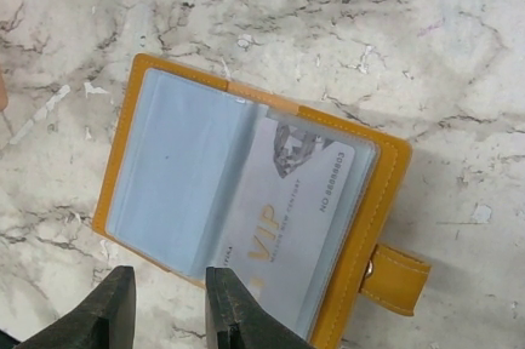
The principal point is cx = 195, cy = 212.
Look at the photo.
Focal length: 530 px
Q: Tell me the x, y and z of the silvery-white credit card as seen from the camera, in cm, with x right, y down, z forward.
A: (4.3, -2.1, 22.3)
